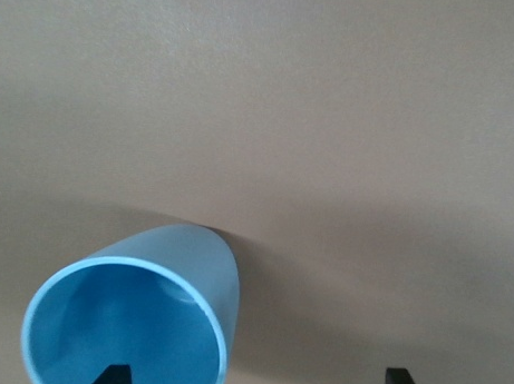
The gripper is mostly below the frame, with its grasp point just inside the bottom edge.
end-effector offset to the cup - Left: 71 millimeters, then up: 1 millimeter, then forward: 86 millimeters
